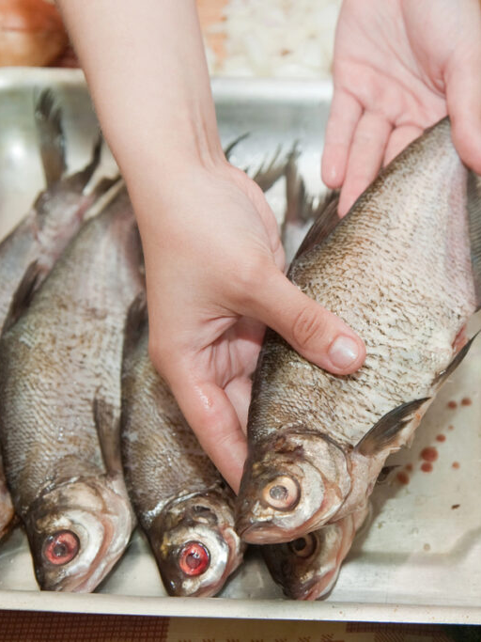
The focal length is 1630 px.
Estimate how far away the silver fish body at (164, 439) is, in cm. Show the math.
Edges: (126, 321), (229, 577)
Real span ≈ 15.5 cm
Span in the image = √((229 − 126)² + (577 − 321)²) = 276 px
Distance = focal length × real span / span in the image = 1630 × 15.5 / 276 = 91.5 cm
